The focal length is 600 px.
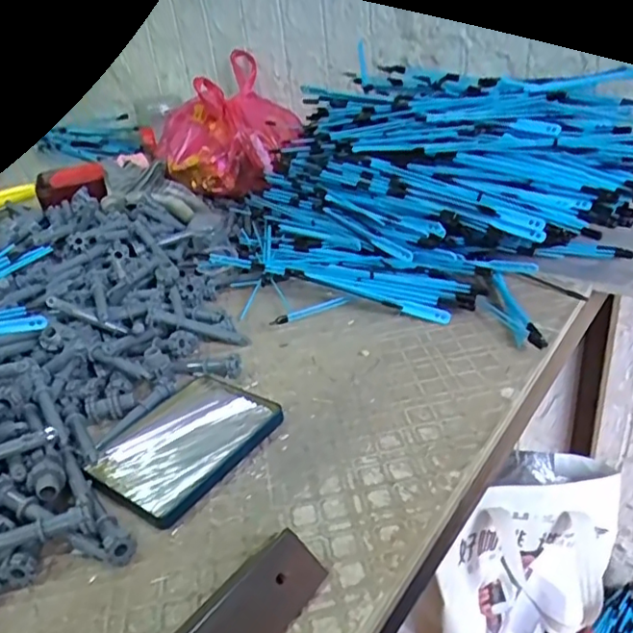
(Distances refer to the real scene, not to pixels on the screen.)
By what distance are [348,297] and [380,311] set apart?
0.035 meters

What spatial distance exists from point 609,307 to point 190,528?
53.4cm

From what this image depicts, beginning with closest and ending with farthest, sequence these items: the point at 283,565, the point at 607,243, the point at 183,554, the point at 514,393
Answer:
the point at 283,565 → the point at 183,554 → the point at 514,393 → the point at 607,243

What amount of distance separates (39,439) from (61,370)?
100mm

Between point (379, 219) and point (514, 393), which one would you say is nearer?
point (514, 393)

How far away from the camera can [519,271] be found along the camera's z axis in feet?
1.918

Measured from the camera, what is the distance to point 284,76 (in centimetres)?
91.9

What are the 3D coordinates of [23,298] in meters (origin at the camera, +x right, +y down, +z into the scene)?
(-0.286, -0.017, 0.588)

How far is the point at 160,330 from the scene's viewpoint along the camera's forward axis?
1.896 ft

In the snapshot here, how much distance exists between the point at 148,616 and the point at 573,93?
64.0 centimetres

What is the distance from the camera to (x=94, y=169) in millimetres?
835

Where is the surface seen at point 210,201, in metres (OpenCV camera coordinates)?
(-0.154, -0.167, 0.871)

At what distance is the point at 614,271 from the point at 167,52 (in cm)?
81.3

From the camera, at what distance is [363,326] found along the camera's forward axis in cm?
57.1

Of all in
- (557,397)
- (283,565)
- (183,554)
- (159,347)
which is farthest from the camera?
(557,397)

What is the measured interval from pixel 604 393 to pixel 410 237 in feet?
1.396

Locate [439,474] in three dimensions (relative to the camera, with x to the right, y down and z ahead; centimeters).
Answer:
(8.2, 10.6, 40.4)

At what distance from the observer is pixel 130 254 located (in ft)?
2.222

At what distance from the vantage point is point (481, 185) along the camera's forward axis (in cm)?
61.1

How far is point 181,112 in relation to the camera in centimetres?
89.5

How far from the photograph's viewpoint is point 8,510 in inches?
15.48

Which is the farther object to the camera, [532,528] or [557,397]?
[557,397]

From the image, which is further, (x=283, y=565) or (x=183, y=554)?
(x=183, y=554)
